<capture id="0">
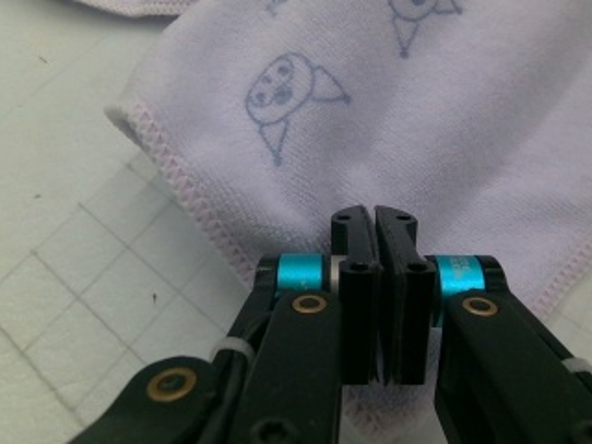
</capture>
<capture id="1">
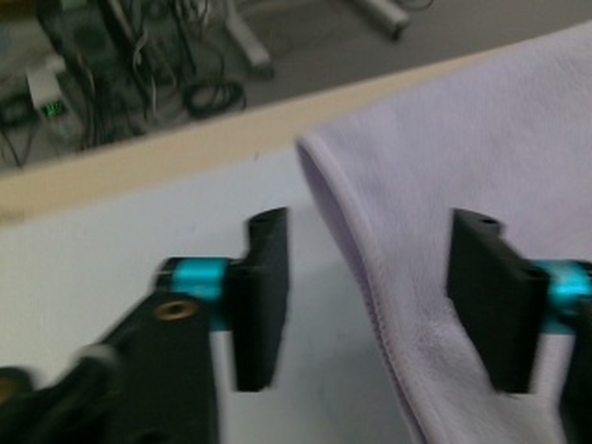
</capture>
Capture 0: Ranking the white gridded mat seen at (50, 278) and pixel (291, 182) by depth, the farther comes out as the white gridded mat seen at (50, 278).
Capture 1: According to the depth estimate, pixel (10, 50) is 188.0 cm from the camera.
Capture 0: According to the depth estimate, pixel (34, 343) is 12.1 cm from the camera.
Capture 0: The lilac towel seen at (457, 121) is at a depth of 12.7 cm.
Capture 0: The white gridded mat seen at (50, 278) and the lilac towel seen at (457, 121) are 13.7 cm apart.
